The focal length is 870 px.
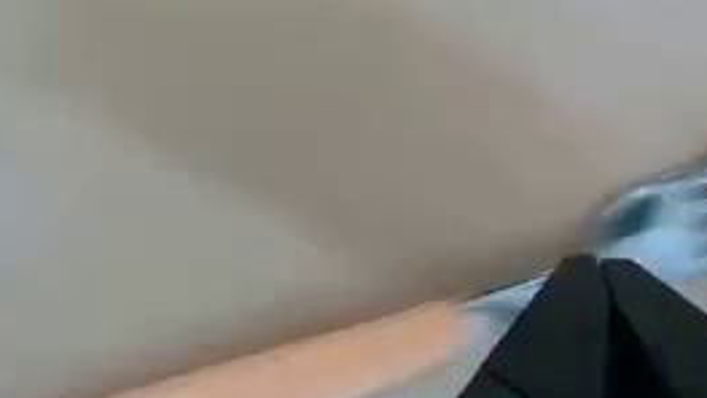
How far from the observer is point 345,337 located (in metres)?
0.18

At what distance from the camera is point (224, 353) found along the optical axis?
184mm

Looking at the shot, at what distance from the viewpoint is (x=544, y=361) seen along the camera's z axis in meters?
0.07

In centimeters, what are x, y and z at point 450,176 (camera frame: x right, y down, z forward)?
(1.9, -0.4, 16.9)

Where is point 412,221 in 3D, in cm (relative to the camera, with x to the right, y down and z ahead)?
(1.2, 0.4, 17.2)

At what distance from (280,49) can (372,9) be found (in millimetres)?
18

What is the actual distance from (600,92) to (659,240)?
0.108ft

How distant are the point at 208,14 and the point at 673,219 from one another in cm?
9.7

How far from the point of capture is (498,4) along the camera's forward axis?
0.519 feet

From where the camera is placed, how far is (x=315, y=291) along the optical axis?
17.9cm

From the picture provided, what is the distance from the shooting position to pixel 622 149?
16.4cm

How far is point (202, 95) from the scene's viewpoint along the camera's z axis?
0.17m

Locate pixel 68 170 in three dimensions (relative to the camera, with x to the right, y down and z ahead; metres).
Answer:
(-0.051, -0.006, 0.175)

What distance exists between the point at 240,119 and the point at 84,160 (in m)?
0.03

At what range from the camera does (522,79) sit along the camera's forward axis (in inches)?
6.38

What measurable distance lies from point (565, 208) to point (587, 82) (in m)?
0.03

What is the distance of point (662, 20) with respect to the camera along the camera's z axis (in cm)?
15.6

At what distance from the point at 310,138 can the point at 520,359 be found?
10.1 centimetres
